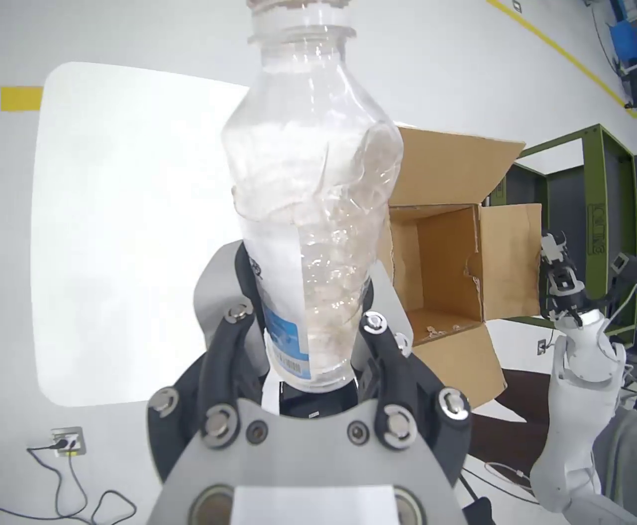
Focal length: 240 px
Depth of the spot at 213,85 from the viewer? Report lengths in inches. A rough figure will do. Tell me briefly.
About 17 inches from the camera.

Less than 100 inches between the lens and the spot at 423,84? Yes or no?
Yes

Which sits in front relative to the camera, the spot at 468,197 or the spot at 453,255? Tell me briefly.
The spot at 468,197, it seems.

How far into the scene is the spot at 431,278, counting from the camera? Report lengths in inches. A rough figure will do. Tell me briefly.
Looks like 21 inches.

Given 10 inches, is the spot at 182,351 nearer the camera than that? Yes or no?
No

